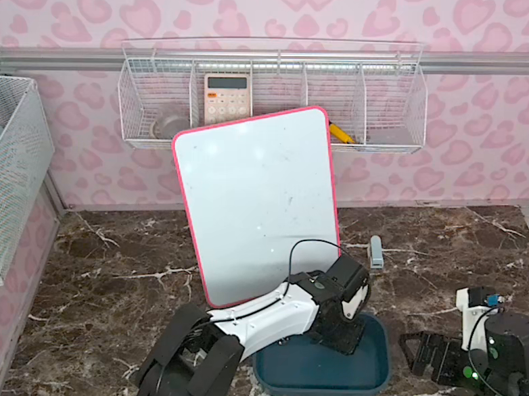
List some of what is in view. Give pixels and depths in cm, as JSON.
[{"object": "metal bowl in basket", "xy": [164, 128], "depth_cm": 94.7}, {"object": "pink calculator", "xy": [226, 96], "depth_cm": 96.1}]
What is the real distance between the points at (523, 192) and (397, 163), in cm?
33.9
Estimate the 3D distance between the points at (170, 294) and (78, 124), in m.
0.42
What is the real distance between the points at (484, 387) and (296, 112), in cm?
53.1
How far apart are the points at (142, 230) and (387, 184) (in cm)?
60.0
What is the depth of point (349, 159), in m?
1.18
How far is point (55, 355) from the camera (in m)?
0.99
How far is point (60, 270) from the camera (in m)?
1.12
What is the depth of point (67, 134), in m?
1.12
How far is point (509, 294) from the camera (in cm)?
106.7
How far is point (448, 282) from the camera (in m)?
1.09
